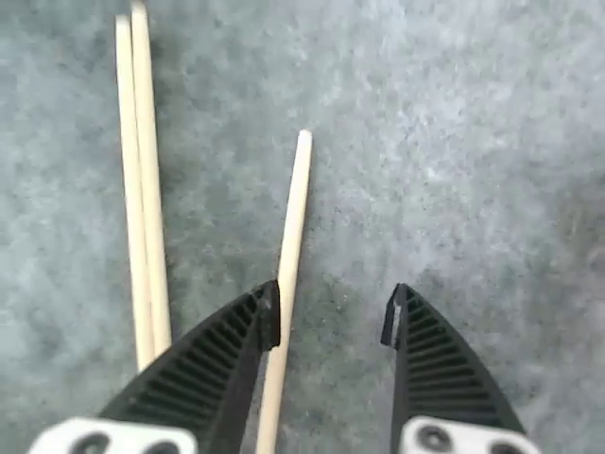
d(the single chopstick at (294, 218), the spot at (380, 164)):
3.4 cm
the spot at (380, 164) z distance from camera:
14.2 cm
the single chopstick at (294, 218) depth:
13.9 cm
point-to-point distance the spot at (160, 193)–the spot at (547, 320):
13.5 cm
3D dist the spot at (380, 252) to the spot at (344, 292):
1.8 cm
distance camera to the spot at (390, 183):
14.2 cm
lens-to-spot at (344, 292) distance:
14.2 cm
